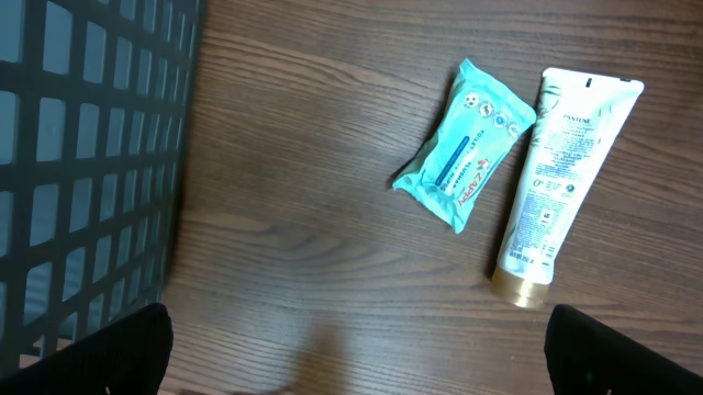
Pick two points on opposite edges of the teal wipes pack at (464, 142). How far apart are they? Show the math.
Actual span ≈ 12.5 cm
Opposite edges: (423, 205), (503, 84)
Span in the image = √((503 - 423)² + (205 - 84)²) = 145 px
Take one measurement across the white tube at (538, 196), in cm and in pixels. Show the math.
Actual span ≈ 21.7 cm
Opposite edges: (493, 292), (596, 75)
Span in the image = √((596 - 493)² + (292 - 75)²) = 240 px
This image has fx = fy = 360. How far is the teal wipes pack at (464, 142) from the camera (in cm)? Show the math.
Distance from the camera = focal length · actual span / span in the image = 360 · 12.5 / 145 = 31.0 cm
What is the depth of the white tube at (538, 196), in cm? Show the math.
Distance from the camera = focal length · actual span / span in the image = 360 · 21.7 / 240 = 32.5 cm
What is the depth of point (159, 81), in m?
0.237
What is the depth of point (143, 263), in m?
0.262
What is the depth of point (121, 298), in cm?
23.7
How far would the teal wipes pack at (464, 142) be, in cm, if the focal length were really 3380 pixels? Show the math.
Distance from the camera = focal length · actual span / span in the image = 3380 · 12.5 / 145 = 291.4 cm
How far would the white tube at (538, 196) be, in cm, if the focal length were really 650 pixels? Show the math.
Distance from the camera = focal length · actual span / span in the image = 650 · 21.7 / 240 = 58.8 cm
